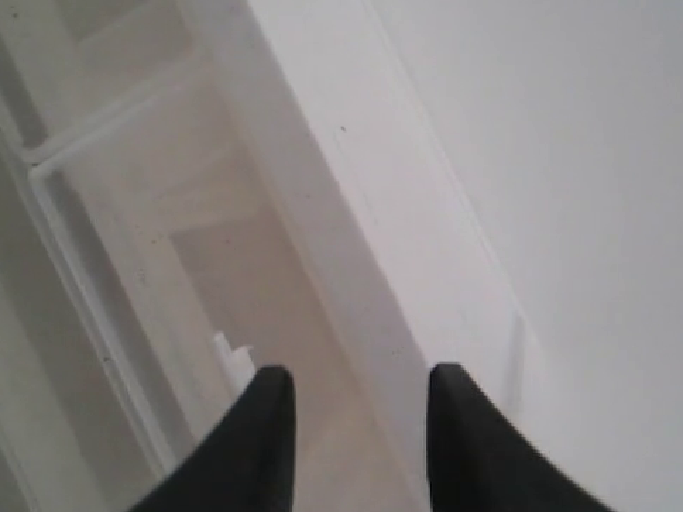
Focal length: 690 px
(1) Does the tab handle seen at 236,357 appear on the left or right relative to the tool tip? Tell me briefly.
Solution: Left, I think.
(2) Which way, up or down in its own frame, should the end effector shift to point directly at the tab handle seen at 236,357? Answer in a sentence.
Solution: It's down in the gripper's frame.
